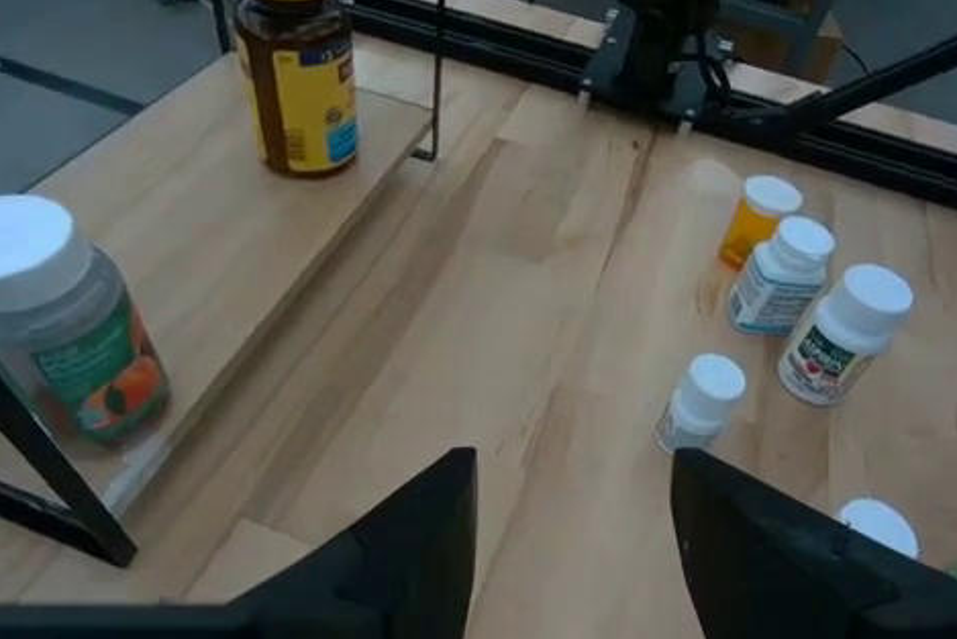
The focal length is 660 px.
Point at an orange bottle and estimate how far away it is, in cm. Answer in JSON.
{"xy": [770, 197], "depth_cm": 51.8}
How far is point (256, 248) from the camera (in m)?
0.430
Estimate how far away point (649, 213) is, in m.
0.595
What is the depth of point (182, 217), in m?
0.437
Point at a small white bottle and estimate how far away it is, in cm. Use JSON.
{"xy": [784, 278], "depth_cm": 46.8}
